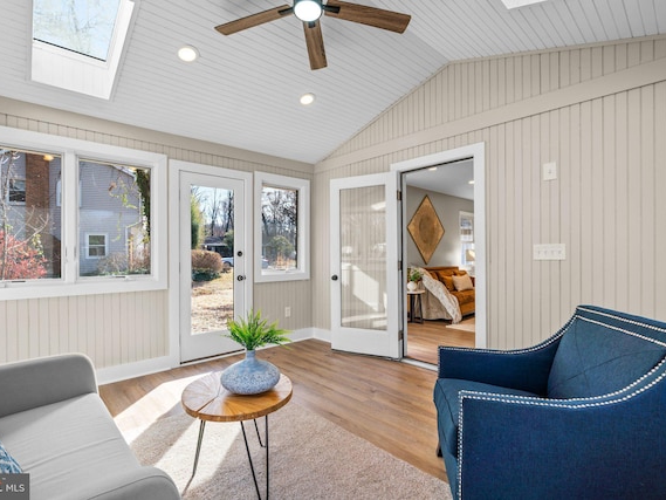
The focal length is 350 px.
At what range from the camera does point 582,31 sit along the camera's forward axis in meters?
2.51

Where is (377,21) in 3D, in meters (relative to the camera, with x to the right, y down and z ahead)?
(0.26, -1.37, 2.12)

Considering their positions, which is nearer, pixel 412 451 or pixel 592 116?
pixel 412 451

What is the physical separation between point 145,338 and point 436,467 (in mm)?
2856

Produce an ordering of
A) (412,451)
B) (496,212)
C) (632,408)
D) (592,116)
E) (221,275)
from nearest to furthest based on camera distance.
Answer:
(632,408) < (412,451) < (592,116) < (496,212) < (221,275)

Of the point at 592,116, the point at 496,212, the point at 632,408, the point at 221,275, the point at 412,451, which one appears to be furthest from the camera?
the point at 221,275

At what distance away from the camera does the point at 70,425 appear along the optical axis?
1.49 meters

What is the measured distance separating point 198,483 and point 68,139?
9.61 feet

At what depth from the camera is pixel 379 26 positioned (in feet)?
7.11

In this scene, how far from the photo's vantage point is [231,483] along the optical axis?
179 cm

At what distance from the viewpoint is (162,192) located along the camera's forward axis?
351 cm

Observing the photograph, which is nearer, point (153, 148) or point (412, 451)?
point (412, 451)

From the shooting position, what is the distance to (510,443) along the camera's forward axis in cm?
123

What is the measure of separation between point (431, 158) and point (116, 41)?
9.54ft

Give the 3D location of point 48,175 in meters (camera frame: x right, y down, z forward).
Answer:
(-2.46, -0.65, 2.97)

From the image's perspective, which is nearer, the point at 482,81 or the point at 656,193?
the point at 656,193

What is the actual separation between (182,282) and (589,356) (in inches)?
135

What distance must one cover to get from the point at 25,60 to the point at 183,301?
234cm

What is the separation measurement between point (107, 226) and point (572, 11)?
13.2 feet

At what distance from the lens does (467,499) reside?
125 cm

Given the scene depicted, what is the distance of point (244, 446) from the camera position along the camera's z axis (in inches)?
83.9

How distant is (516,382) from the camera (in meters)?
1.90

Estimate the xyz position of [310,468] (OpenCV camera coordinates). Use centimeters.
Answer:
(-12, 120, 192)
